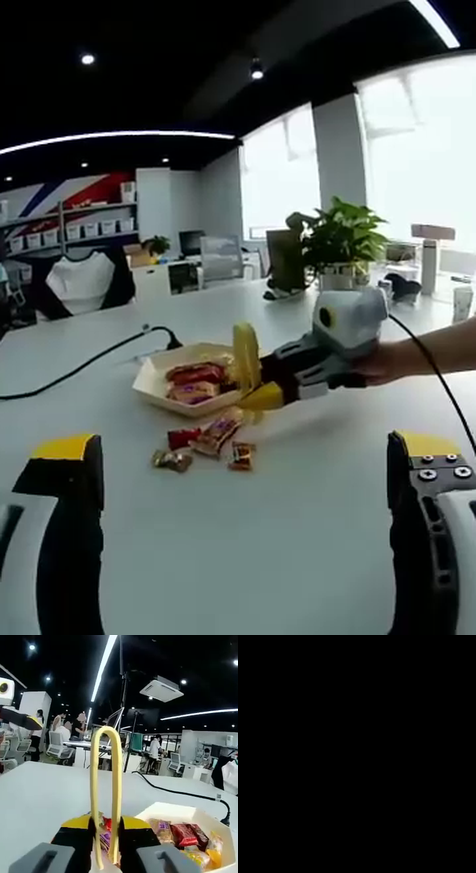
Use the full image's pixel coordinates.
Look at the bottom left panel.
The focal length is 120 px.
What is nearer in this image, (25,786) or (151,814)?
(151,814)

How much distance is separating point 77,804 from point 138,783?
0.315 meters

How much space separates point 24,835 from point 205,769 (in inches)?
154.24

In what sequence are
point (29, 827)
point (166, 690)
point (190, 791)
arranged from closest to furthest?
point (29, 827) < point (190, 791) < point (166, 690)

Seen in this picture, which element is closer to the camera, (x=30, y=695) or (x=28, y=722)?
(x=28, y=722)

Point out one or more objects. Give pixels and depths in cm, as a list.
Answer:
- shallow white cardboard container (195, 814): 22.5 cm

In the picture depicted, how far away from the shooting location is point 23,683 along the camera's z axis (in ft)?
9.798

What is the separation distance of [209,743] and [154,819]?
18.801 ft

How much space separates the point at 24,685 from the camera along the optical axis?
313.8 cm

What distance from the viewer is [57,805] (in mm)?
207

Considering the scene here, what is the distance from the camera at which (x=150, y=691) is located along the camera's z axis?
2973 millimetres

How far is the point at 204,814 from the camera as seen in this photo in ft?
0.681

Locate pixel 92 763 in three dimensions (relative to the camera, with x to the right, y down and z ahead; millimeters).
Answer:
(-19, 7, 86)

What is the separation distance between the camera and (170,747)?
549.4cm

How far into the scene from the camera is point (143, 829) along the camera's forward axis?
0.251 ft

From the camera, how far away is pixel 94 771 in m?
0.087

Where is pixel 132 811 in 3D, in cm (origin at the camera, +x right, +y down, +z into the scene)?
(3.4, 12.9, 25.8)

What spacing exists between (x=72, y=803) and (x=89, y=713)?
5476 mm
